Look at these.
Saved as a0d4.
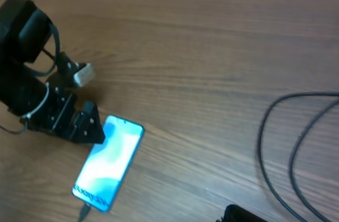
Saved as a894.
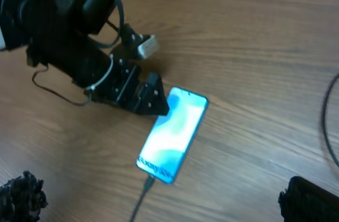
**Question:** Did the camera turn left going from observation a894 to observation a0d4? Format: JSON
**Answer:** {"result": "no"}

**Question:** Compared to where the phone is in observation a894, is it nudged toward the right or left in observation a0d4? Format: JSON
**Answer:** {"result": "left"}

